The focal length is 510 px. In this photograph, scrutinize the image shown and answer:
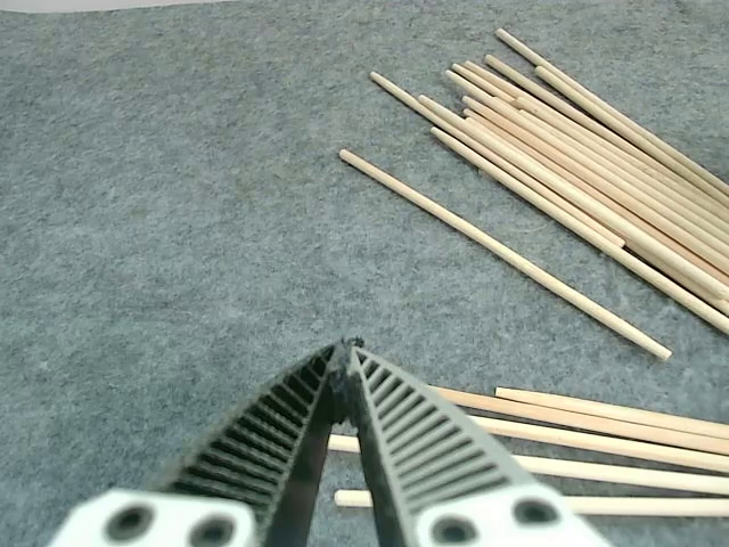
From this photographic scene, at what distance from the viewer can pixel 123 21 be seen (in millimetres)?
428

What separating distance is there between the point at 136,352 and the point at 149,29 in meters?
0.300

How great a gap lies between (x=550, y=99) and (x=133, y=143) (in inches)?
10.30

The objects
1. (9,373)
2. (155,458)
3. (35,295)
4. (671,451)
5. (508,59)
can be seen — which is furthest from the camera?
(508,59)

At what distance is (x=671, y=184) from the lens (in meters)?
0.261

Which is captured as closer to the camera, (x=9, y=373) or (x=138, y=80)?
(x=9, y=373)

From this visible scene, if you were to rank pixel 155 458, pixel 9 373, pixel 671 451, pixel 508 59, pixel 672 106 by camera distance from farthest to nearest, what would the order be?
pixel 508 59 > pixel 672 106 > pixel 9 373 > pixel 155 458 > pixel 671 451

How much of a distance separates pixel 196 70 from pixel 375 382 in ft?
1.098

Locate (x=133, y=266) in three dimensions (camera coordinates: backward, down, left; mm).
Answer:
(-271, -4, 121)

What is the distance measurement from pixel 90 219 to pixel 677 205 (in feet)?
1.023

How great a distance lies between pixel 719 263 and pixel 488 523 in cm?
21.6

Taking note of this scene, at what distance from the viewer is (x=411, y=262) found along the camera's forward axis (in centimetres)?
25.4

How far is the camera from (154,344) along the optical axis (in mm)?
241

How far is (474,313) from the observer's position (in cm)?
23.3

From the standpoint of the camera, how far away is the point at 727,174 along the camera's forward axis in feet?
0.878

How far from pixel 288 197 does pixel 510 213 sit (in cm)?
12.1

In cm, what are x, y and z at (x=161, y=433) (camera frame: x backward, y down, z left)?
(-21.5, 6.7, 8.5)

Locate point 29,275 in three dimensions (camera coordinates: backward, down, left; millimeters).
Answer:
(-275, 1, 179)

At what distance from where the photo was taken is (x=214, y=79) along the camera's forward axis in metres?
0.364

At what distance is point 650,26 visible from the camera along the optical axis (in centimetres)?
35.1

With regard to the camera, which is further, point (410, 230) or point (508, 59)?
point (508, 59)

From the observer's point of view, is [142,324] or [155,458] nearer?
[155,458]

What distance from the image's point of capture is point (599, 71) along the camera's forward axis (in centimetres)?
32.9
